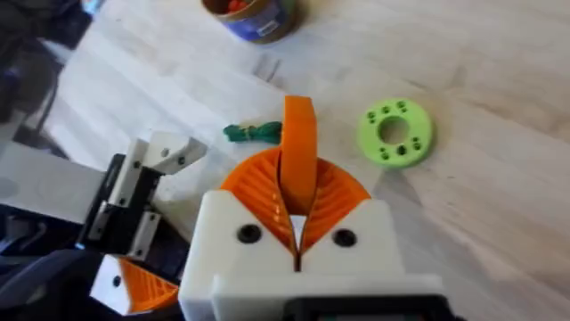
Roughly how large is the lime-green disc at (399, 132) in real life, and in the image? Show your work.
Actual span ≈ 8.9 cm
Endpoints: (358, 132), (432, 132)
Span in the image = 432 − 358 = 74 px
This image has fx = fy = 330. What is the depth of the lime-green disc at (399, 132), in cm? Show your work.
Depth = focal length × actual span / span in the image = 330 × 8.9 / 74 = 39.7 cm
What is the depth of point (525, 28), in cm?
40.4
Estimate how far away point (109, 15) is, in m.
0.849
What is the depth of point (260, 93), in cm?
54.9
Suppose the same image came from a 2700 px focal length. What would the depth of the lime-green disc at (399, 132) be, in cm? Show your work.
Depth = focal length × actual span / span in the image = 2700 × 8.9 / 74 = 324.7 cm
